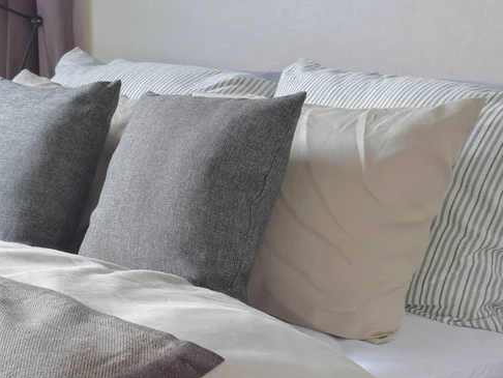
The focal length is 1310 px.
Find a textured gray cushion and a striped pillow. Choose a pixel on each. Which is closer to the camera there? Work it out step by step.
Textured gray cushion: at (195, 186), depth ≈ 263.9 cm
Striped pillow: at (156, 77), depth ≈ 358.4 cm
Comparison: 263.9 < 358.4
Closer: textured gray cushion
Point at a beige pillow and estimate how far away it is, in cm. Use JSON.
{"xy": [356, 214], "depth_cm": 263.7}
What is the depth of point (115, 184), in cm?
279.3
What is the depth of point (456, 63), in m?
3.252
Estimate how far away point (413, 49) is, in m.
3.362
